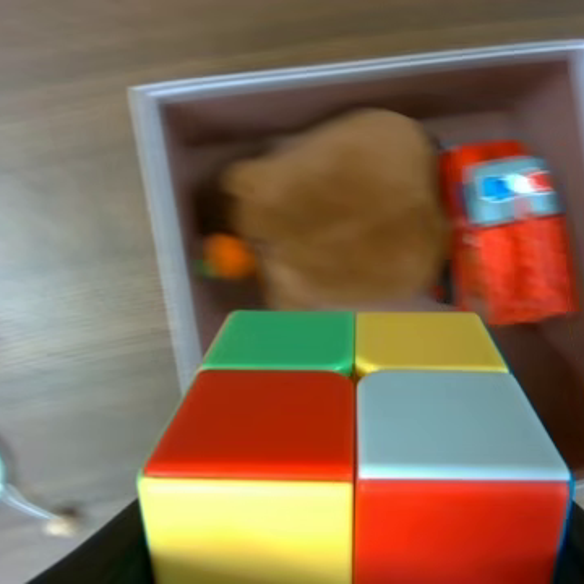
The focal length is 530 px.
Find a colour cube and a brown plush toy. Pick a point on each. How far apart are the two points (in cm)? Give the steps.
Colour cube: pixel (356, 463), depth ≈ 6.3 cm
Brown plush toy: pixel (338, 216), depth ≈ 22.9 cm
Difference across the image ≈ 5.4 cm
Depth difference = 22.9 - 6.3 = 16.6 cm
Total distance = √(difference across the image² + depth difference²) = √(5.4² + 16.6²) = 17.5 cm
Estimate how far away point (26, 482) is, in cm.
28.4
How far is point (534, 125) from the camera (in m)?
0.266
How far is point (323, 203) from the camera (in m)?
0.228
